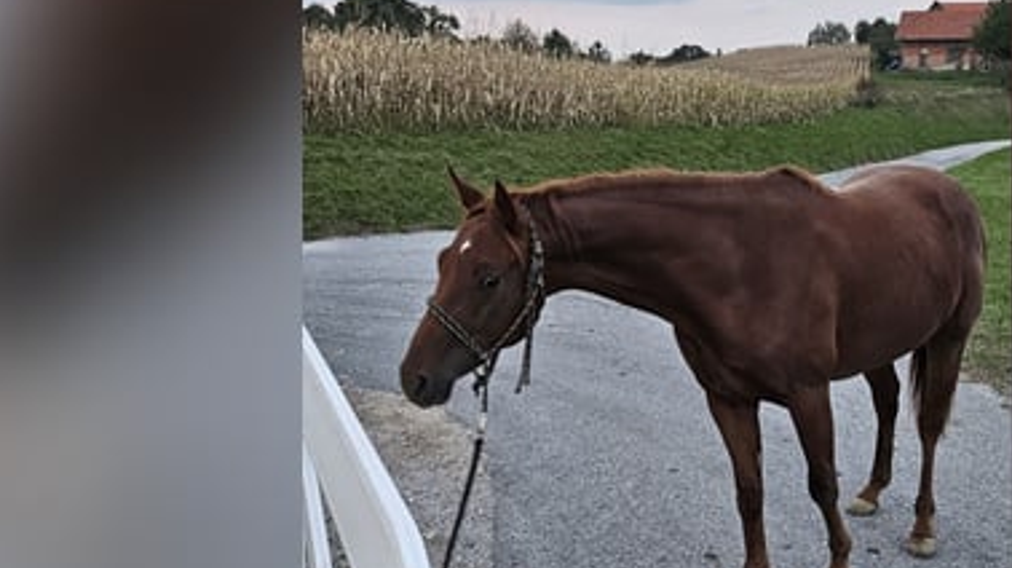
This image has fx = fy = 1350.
The lead rope seen at (453, 547) — depth?
Answer:
3.56 meters.
How far off is the lead rope seen at (453, 547) from the horse seen at (737, 309)?
Answer:
1.29 meters.
Find the depth of the horse seen at (737, 309).
Answer:
4.29 meters.
